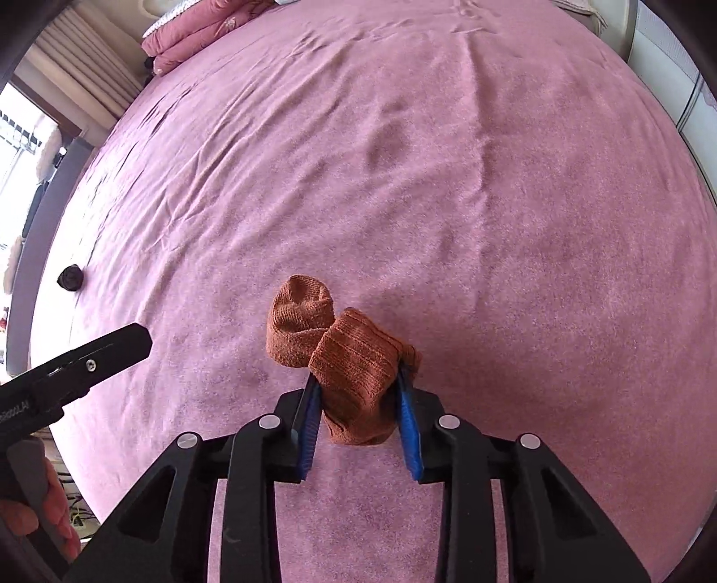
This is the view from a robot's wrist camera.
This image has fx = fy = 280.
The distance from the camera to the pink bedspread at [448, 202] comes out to 6 inches.
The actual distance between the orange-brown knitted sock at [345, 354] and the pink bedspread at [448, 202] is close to 5 inches.
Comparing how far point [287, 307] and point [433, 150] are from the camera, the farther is point [433, 150].
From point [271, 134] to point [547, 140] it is 10 inches.
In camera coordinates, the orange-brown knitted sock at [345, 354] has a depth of 4 inches.
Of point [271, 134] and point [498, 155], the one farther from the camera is point [271, 134].
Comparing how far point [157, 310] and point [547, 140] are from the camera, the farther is point [157, 310].
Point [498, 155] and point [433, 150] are 2 inches apart.
